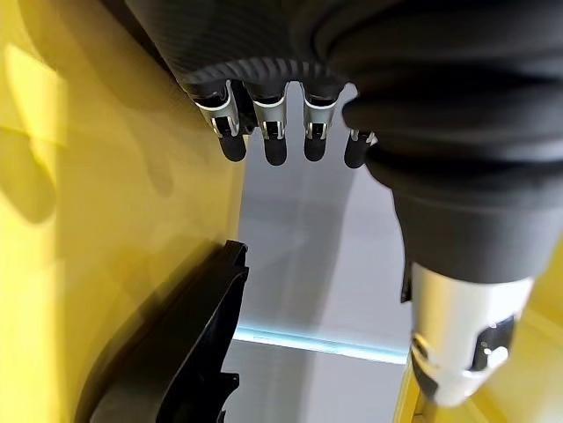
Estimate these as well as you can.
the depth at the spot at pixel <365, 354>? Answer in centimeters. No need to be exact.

93cm

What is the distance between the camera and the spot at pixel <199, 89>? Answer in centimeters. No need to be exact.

11cm

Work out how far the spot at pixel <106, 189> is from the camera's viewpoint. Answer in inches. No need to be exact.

6in

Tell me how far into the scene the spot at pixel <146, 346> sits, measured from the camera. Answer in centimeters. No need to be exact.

18cm

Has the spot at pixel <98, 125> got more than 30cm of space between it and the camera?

nope

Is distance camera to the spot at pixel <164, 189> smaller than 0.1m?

nope

